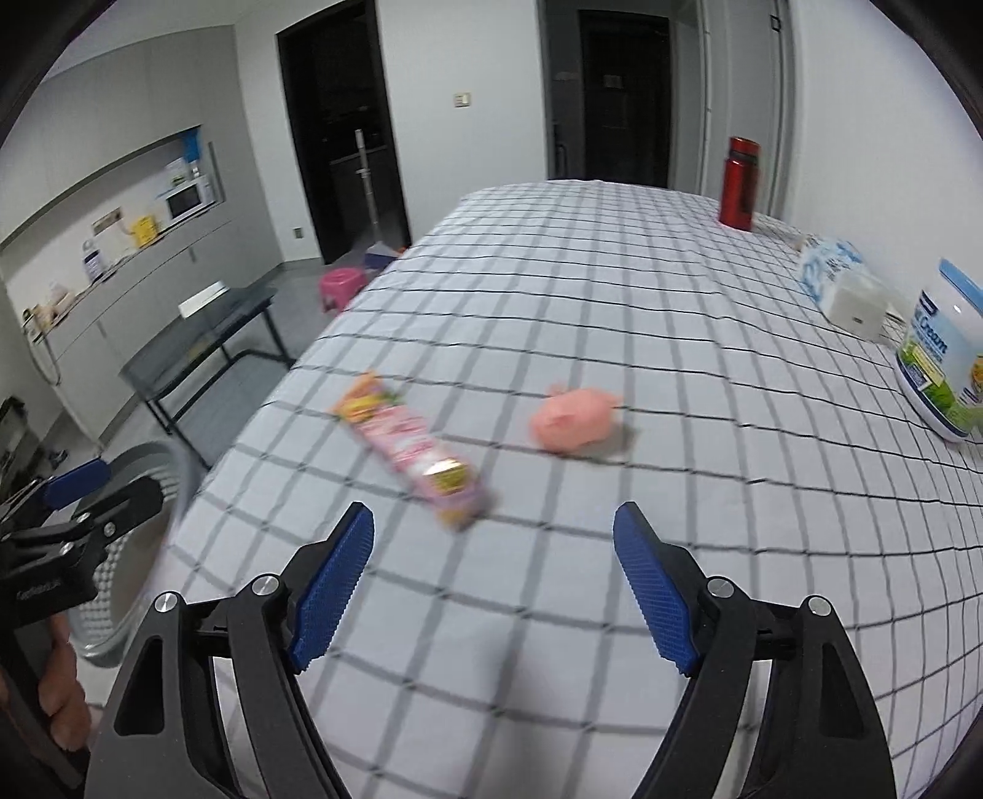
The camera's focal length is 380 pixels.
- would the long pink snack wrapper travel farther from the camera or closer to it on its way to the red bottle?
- Farther
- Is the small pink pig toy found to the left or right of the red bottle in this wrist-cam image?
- Left
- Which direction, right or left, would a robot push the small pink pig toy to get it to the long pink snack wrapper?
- Left
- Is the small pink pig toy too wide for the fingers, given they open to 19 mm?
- Yes
